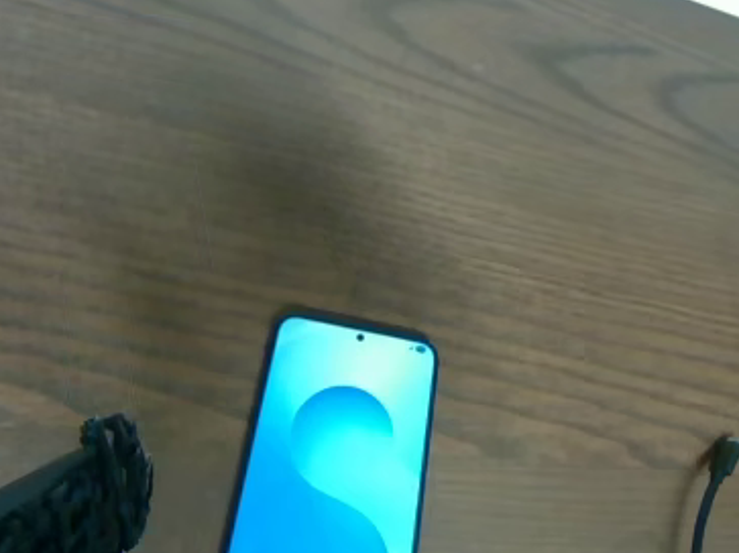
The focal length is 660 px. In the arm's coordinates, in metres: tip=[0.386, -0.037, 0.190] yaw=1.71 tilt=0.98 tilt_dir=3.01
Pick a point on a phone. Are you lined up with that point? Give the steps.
Phone: at (324, 517)
Going straight down, the gripper lands at: (270, 544)
Offset right in the picture ≈ 0.020 m
Offset up in the picture ≈ 0.011 m
Picture right, in the arm's axes = (cos(yaw), sin(yaw)) = (cos(1.71), sin(1.71)) = (-0.139, 0.990)
Picture up, in the arm's axes = (-sin(yaw), cos(yaw)) = (-0.990, -0.139)
Move = offset right · picture right + offset up · picture up = 0.020 · (-0.139, 0.990) + 0.011 · (-0.990, -0.139) = (-0.014, 0.018) m
Target = tip + move = (0.386, -0.037) + (-0.014, 0.018) = (0.372, -0.019) m
Length of the move = √((-0.014)² + 0.018²) = 0.023 m
Lined up (within 0.02 m)? 0.023 ≥ 0.02, so no
